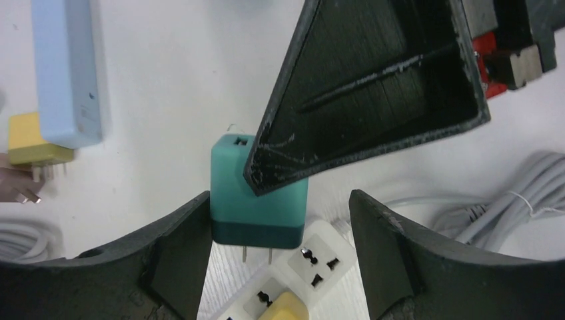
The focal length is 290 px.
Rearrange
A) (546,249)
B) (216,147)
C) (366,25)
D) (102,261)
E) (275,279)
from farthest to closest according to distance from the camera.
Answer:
1. (546,249)
2. (275,279)
3. (216,147)
4. (366,25)
5. (102,261)

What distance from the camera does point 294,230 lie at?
0.121 metres

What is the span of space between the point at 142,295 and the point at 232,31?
0.279m

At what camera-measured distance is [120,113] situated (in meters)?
0.279

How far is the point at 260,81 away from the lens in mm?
287

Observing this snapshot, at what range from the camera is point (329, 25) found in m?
0.086

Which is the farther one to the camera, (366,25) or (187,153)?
(187,153)

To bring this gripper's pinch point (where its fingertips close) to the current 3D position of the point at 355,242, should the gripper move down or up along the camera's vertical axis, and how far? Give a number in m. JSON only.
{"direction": "down", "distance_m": 0.020}

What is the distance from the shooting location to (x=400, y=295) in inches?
3.32

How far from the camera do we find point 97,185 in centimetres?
26.9

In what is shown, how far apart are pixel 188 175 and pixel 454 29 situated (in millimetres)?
245

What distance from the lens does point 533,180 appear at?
25.9 cm

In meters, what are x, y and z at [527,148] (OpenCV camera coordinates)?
(0.239, -0.013, 0.283)

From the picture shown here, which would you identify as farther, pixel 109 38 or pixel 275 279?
pixel 109 38

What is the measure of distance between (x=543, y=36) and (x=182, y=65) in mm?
281

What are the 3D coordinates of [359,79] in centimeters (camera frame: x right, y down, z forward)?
(2.3, -2.6, 9.1)

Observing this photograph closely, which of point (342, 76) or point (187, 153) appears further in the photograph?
point (187, 153)

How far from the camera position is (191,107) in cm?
28.1

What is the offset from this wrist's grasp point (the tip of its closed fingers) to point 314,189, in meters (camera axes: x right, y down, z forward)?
(0.028, 0.008, 0.123)

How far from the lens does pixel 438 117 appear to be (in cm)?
8.8

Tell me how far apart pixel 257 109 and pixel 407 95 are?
205mm

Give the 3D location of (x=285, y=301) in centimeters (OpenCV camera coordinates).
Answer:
(-0.1, 9.9, 20.1)

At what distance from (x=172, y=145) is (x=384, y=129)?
0.229 metres

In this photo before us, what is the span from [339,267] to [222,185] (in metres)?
0.157

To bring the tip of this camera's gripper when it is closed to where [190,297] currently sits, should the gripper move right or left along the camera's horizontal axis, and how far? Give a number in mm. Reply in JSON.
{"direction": "left", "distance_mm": 34}

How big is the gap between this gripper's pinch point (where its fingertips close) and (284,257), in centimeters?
10.4

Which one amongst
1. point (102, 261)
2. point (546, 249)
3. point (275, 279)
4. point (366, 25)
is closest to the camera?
point (102, 261)
